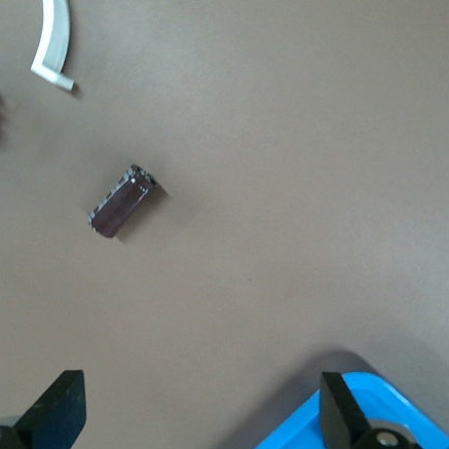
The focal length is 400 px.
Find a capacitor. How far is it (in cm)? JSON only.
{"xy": [122, 202], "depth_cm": 32.5}
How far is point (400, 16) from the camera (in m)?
0.31
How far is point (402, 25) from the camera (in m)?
0.31
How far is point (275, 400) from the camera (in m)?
0.36
